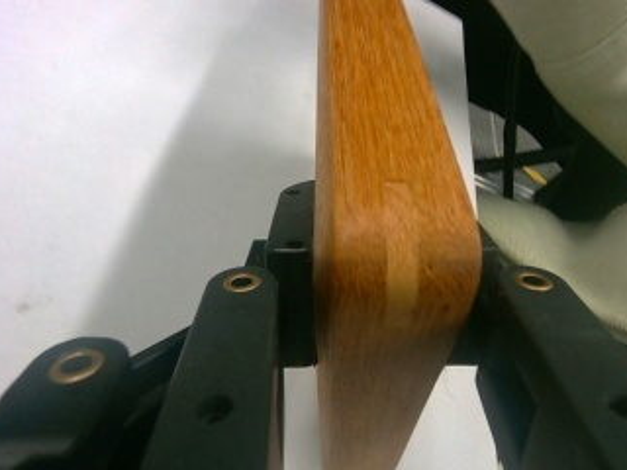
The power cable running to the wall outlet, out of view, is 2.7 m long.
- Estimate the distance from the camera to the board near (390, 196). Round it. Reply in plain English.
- From the viewpoint of this photo, the board near (390, 196) is 7 cm away.
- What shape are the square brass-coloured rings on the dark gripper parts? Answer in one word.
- Round
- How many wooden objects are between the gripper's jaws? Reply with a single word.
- One
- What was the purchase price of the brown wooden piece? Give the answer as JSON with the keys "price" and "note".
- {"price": null, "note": "The price can't be told from the photo."}
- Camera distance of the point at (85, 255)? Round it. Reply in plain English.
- The point at (85, 255) lies at roughly 17 cm from the camera.
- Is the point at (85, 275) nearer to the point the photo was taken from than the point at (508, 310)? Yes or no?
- no
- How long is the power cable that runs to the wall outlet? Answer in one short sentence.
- The power cable is 2.7 m long.
